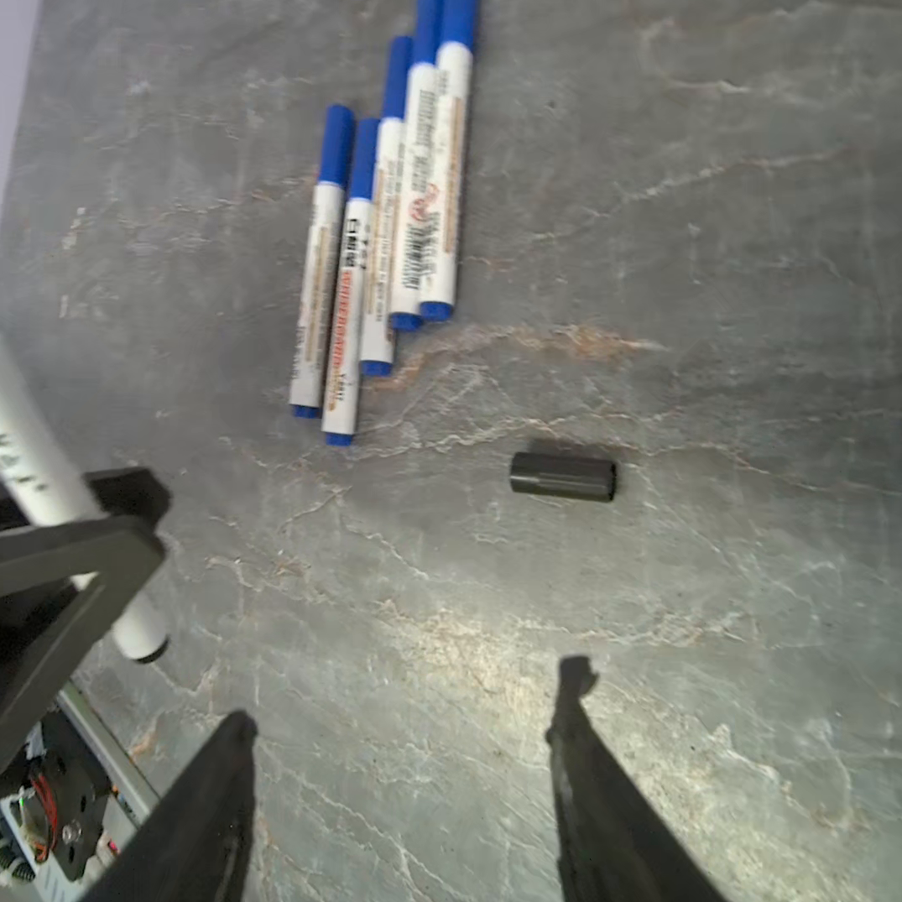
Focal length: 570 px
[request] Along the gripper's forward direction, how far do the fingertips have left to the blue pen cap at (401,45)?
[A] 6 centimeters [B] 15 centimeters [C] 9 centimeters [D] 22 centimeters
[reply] [D] 22 centimeters
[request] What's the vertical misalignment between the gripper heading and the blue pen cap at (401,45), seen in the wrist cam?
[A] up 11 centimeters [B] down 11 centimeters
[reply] [A] up 11 centimeters
